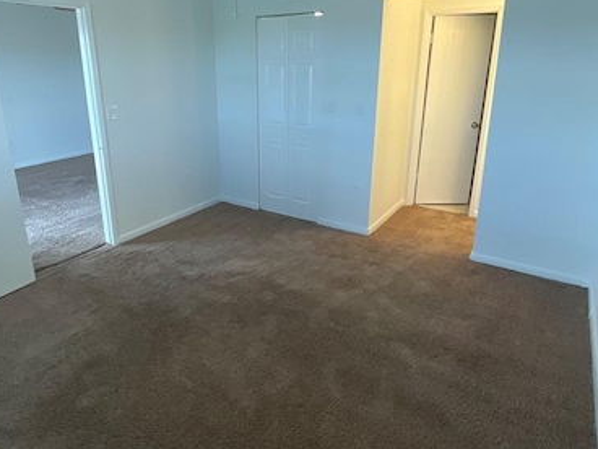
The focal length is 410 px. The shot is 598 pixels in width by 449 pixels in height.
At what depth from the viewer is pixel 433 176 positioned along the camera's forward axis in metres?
4.87

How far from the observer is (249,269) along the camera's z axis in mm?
3379

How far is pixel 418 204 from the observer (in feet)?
16.5

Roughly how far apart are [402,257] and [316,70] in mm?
1900

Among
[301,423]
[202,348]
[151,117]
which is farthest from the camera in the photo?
[151,117]

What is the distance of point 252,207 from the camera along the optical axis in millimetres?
4733

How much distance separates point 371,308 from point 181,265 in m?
1.57

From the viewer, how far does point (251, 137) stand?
14.6ft

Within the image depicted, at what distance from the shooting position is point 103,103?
328cm

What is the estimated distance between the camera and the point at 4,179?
269cm

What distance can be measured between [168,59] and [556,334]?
379 cm

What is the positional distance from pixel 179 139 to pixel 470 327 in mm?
3112

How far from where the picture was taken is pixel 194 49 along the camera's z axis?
402 centimetres

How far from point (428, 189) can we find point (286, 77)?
2.15 m

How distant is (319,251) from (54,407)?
7.59ft

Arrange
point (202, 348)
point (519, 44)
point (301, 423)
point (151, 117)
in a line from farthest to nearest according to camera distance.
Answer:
point (151, 117)
point (519, 44)
point (202, 348)
point (301, 423)

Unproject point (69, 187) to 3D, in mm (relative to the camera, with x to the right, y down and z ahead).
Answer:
(-3129, -513, 5224)

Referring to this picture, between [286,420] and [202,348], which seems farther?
[202,348]

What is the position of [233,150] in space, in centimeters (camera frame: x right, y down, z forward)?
(-79, -88, 463)

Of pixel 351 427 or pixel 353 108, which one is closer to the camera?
pixel 351 427

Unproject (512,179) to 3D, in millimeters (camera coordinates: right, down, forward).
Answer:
(1630, -372, 3319)

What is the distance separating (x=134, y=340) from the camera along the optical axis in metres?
2.51
